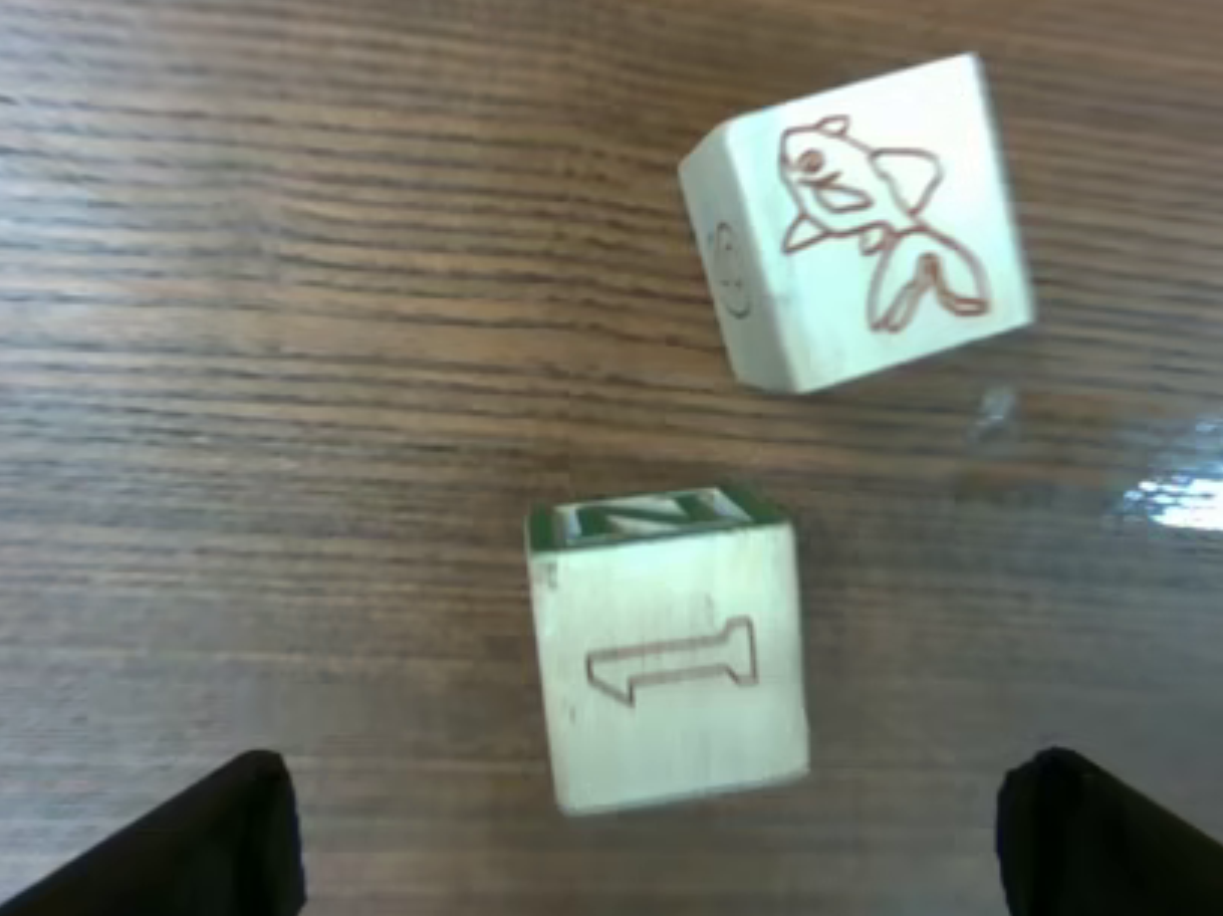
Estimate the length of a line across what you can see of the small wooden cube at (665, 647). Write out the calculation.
Real span ≈ 2.9 cm
Opposite edges: (539, 662), (799, 632)
Span in pixels = √((799 - 539)² + (662 - 632)²) = 262 px
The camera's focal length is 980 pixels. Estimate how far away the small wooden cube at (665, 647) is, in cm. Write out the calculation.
Distance from the camera = focal length · real span / span in pixels = 980 · 2.9 / 262 = 10.8 cm
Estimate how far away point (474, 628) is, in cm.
13.6
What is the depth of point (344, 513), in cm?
13.2
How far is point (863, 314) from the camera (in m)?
0.107
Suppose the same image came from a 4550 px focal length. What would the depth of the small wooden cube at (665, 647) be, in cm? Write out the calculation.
Distance from the camera = focal length · real span / span in pixels = 4550 · 2.9 / 262 = 50.4 cm
